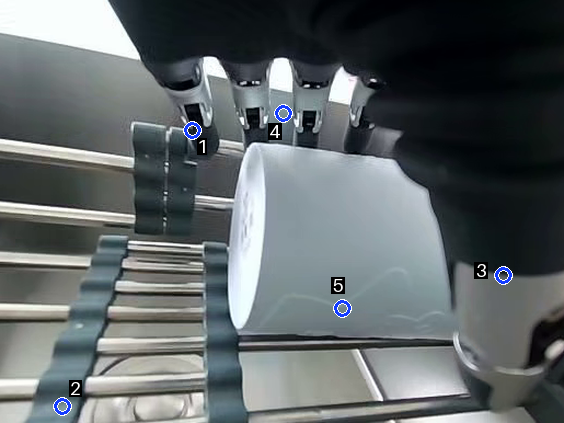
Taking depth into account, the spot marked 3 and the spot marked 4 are 32.0 cm apart.
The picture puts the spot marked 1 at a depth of 15.8 cm.
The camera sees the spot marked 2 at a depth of 10.2 cm.
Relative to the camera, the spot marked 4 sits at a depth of 35.8 cm.
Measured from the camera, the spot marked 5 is 11.5 cm away.
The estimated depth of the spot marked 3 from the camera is 6.1 cm.
